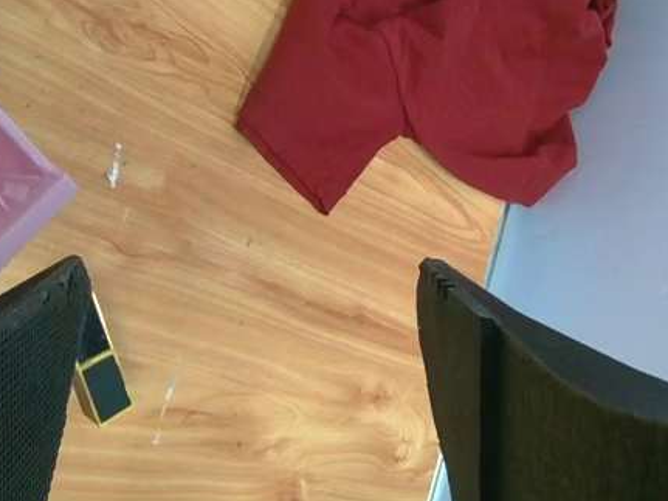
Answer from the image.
Lateral offset, tool tip to the red cloth at x=439, y=48 in inches?
Right 4.9 inches
Along the tool's pointing axis, how far past the tip is the red cloth at x=439, y=48 in inches?
12.8 inches
